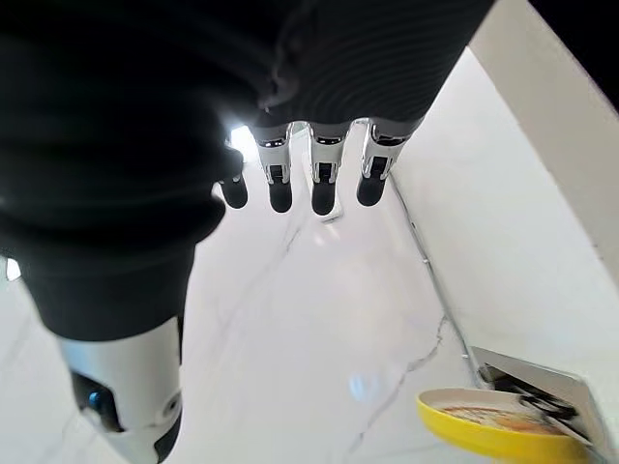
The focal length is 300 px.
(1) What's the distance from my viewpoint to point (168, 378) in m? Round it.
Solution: 0.07 m.
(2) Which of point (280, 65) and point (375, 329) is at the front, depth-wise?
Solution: Point (280, 65).
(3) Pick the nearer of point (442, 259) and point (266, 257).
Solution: Point (442, 259).
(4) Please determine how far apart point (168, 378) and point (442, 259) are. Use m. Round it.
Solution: 0.55 m.
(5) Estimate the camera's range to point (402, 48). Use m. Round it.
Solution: 0.07 m.
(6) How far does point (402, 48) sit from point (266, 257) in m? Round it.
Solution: 0.76 m.
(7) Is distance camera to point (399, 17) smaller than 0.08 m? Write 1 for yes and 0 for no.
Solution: 1
